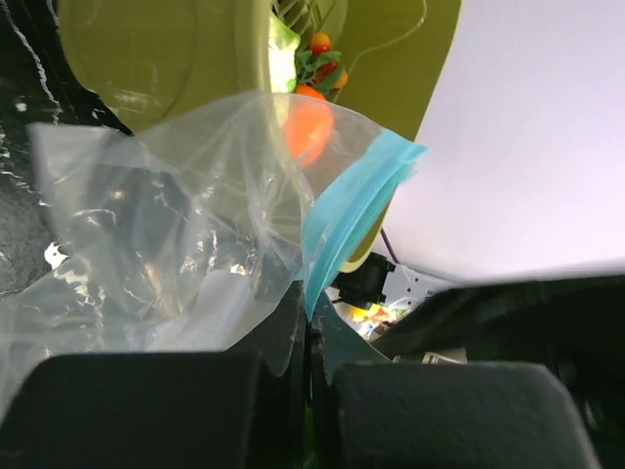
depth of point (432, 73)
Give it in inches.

17

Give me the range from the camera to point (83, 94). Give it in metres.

0.26

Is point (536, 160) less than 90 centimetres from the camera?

Yep.

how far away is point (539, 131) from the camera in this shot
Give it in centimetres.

66

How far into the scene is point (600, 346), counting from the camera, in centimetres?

15

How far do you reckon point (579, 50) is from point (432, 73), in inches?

13

